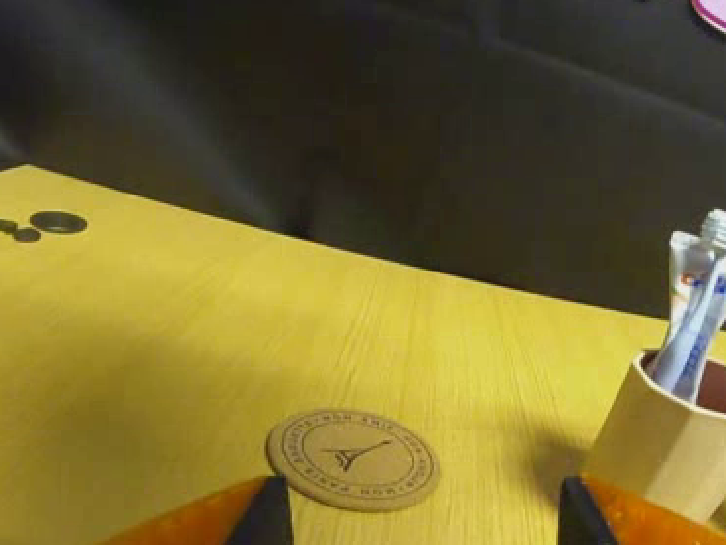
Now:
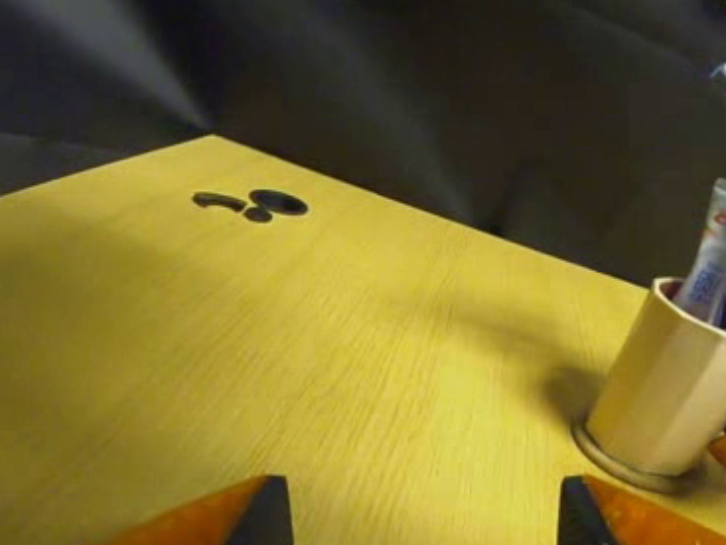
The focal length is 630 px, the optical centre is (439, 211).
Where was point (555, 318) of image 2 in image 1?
[326, 317]
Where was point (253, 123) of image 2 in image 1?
[60, 149]
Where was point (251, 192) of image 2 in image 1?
[32, 214]
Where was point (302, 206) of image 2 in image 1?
[83, 223]
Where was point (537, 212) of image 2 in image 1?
[338, 210]
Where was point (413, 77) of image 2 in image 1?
[183, 84]
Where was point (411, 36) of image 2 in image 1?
[174, 42]
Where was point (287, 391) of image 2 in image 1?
out of view
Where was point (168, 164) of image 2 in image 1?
out of view
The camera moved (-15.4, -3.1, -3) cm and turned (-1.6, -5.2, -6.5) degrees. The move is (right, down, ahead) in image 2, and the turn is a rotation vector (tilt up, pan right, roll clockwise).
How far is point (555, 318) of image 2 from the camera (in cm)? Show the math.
Match in image 1: (326, 317)
Lens distortion: too large to triangulate
Depth ≈ 53.0 cm
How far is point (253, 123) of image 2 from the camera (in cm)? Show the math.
Match in image 1: (60, 149)
Lens distortion: too large to triangulate
Depth ≈ 67.0 cm
